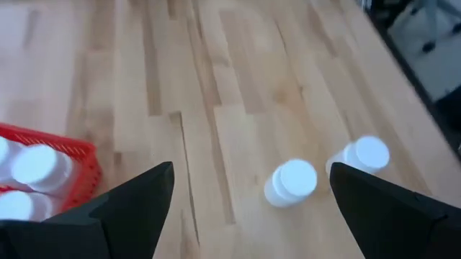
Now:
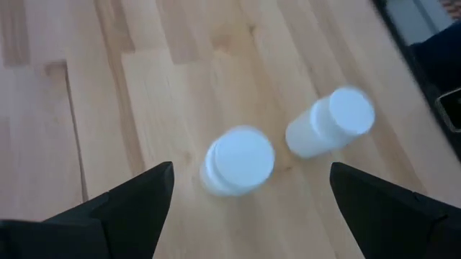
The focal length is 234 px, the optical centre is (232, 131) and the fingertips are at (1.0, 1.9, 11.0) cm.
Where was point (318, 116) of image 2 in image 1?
[348, 156]
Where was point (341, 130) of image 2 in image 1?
[364, 165]
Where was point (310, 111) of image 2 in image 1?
[343, 151]
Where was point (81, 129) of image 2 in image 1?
[189, 156]
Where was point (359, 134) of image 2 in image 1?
[378, 168]
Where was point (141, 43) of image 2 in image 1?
[225, 100]
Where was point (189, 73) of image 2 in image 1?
[257, 121]
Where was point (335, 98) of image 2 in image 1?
[360, 144]
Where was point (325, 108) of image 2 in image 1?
[353, 150]
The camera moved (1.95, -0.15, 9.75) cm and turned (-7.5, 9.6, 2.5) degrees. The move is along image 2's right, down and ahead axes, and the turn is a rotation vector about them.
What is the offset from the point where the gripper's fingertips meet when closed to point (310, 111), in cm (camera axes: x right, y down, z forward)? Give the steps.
In image 1: (343, 151)
Lens distortion: small, but there's too little parallax to triangulate reliably
Depth by eye: about 18.1 cm
Right of the camera = (x - centre x) * depth / focal length = (310 - 232) * 18.1 / 234 = 6.0 cm
Down from the camera = (y - centre y) * depth / focal length = (111 - 131) * 18.1 / 234 = -1.5 cm
Offset = (right, down, depth) - fingertips = (6.0, -1.5, 18.1) - (1.0, 1.9, 11.0) = (5.0, -3.4, 7.1) cm
Would the fingertips close on that exact spot? no
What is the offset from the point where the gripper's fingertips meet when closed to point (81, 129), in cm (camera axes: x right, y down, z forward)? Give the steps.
In image 1: (189, 156)
Lens distortion: small
Corrected for the turn = (189, 156) rotated by (7.5, -9.6, -2.5) degrees = (148, 128)
Parallax in x = 148 - 81 = 67 px
Pixels from centre = 148 - 232 = -84 px
Depth = (focal length * move right - pixels from centre * move ahead) / parallax = (234 * 1.95 - (-84) * 9.75) / 67 = (456.3 - (-819)) / 67 = 1275.3 / 67 = 19.0 cm
Right of the camera = (x - centre x) * depth / focal length = (81 - 232) * 19.0 / 234 = -12.3 cm
Down from the camera = (y - centre y) * depth / focal length = (129 - 131) * 19.0 / 234 = -0.2 cm
Offset = (right, down, depth) - fingertips = (-12.3, -0.2, 19.0) - (1.0, 1.9, 11.0) = (-13.3, -2.1, 8.0) cm
Would the fingertips close on that exact spot? no
